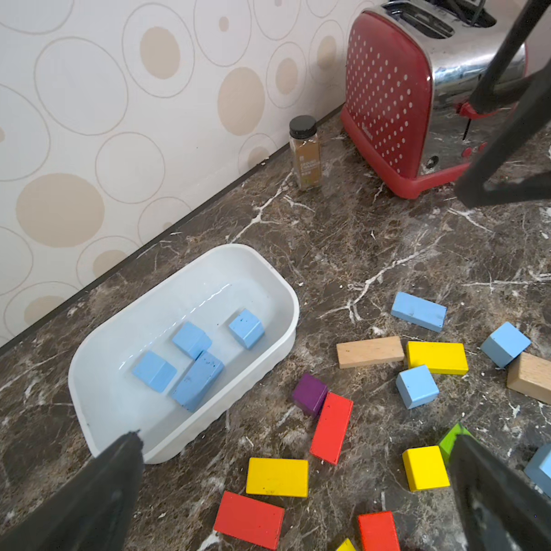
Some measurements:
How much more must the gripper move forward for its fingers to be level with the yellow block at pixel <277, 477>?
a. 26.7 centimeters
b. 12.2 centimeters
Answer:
b
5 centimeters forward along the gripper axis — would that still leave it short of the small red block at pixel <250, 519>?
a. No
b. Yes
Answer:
b
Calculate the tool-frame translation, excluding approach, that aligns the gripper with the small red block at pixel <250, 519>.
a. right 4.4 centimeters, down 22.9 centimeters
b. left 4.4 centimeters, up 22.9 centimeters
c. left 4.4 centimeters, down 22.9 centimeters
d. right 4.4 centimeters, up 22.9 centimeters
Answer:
c
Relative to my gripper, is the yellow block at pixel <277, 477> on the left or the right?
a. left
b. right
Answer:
a
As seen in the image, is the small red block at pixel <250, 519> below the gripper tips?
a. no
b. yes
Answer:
b
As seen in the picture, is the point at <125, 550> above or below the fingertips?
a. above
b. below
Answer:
b
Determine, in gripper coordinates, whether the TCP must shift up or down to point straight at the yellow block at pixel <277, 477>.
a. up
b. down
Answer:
b
